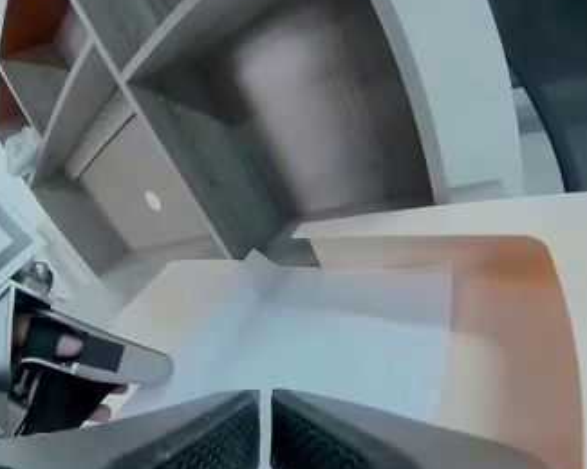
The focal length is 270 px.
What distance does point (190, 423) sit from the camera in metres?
0.07

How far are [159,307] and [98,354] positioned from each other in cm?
20.8

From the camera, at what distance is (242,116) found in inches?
14.50

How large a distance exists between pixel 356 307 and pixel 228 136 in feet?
0.96

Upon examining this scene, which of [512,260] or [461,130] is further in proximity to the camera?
[461,130]

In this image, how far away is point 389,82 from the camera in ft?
0.90

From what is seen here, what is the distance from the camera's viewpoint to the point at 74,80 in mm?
270

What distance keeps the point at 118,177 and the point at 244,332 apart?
55.0 centimetres

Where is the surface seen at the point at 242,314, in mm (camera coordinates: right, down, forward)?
(-51, 81, 263)

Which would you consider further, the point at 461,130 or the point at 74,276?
the point at 74,276

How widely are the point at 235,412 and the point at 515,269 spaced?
0.19m

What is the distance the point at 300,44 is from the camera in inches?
11.23

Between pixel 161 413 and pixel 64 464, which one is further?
pixel 161 413

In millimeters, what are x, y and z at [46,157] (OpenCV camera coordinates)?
(-541, -185, 458)

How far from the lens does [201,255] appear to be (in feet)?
1.52

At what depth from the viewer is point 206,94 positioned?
0.35 metres

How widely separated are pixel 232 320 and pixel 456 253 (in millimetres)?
208

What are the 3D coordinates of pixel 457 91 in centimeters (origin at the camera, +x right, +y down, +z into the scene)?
(17.1, -15.0, 25.0)

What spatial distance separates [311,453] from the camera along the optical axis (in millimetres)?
70

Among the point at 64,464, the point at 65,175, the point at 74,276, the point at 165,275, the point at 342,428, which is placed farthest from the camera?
the point at 74,276

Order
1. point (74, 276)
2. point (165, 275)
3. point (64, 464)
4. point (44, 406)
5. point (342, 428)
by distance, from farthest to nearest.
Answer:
point (74, 276), point (165, 275), point (44, 406), point (342, 428), point (64, 464)

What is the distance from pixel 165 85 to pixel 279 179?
203 mm

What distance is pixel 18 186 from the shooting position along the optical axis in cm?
97.0
